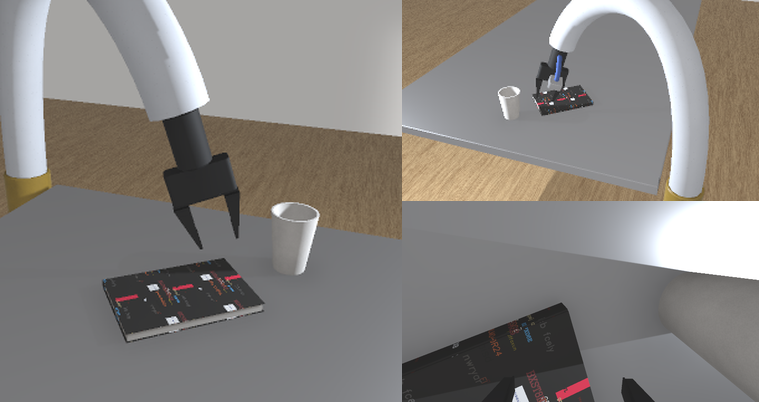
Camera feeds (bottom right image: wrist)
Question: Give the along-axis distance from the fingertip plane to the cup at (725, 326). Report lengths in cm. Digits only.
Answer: 1.7

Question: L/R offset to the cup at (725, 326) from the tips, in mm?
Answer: 77 right

